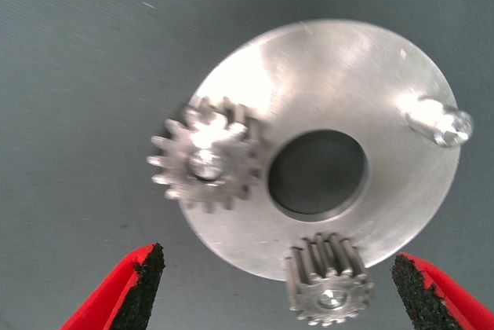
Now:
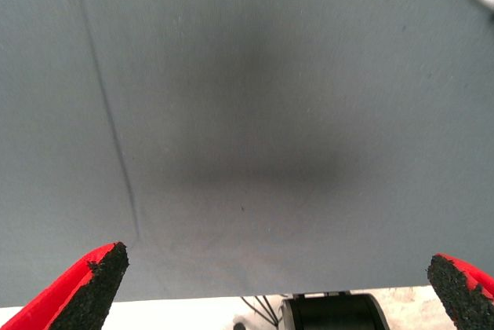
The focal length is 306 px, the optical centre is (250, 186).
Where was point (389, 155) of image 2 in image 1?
out of view
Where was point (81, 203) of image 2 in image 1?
out of view
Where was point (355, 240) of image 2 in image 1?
out of view
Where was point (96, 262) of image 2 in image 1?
on the gripper
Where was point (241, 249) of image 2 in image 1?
out of view
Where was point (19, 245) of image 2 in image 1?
out of view
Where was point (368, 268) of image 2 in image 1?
out of view
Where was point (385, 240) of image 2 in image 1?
out of view
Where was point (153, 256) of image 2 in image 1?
out of view
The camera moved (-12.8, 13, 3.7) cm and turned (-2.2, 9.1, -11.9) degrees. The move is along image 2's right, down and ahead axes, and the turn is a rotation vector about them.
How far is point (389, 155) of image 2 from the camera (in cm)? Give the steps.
Same point in image 1: out of view, so can't triangulate
Depth ≈ 18.5 cm
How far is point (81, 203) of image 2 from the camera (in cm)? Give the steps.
Same point in image 1: out of view, so can't triangulate
Depth ≈ 18.8 cm
